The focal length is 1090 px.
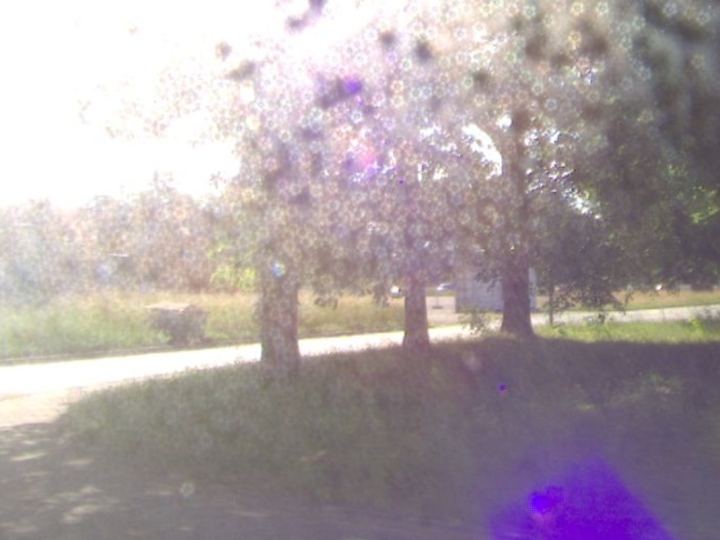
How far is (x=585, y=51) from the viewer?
33.4ft

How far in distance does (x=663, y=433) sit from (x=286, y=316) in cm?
704

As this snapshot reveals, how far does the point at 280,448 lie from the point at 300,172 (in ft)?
23.2

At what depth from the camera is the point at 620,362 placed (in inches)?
662

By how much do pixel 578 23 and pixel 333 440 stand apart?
4697mm

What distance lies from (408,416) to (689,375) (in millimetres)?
5699

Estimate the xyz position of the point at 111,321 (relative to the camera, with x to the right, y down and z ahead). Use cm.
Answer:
(-673, 134, 3034)

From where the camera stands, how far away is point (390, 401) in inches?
455

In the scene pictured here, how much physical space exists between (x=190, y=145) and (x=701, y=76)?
7.07 meters

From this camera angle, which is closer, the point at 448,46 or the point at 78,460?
the point at 78,460

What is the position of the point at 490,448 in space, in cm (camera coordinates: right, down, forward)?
(97, 126, 803)

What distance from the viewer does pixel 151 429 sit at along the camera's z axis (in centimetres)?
951

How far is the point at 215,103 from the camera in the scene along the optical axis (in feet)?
30.3

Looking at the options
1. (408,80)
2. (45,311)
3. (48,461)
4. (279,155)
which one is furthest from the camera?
(45,311)

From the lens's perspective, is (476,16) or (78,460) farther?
(476,16)

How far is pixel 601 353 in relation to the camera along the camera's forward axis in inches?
747

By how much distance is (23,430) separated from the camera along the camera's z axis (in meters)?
11.5

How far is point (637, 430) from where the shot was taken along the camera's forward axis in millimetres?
8716

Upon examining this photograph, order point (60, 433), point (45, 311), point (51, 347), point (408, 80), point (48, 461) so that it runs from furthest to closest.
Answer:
point (45, 311) → point (51, 347) → point (60, 433) → point (408, 80) → point (48, 461)

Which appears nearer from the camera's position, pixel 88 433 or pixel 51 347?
pixel 88 433

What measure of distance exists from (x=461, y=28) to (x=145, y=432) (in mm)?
4558

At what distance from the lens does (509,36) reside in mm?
10244

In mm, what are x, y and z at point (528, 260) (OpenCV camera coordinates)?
(3632, -190, 23187)
